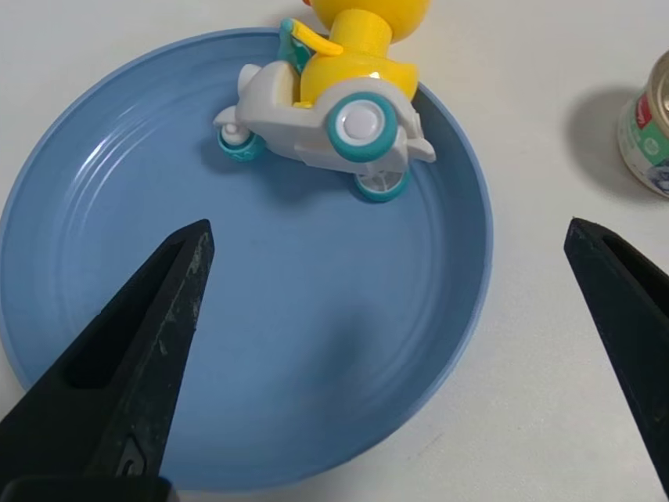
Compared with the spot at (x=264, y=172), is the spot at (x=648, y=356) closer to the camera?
yes
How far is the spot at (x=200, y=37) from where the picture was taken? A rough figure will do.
24 cm
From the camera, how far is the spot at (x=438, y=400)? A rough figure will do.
20 cm
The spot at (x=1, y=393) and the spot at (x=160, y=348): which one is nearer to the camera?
the spot at (x=160, y=348)
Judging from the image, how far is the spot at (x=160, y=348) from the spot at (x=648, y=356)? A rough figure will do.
9 cm
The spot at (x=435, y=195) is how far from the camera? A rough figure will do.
22 cm
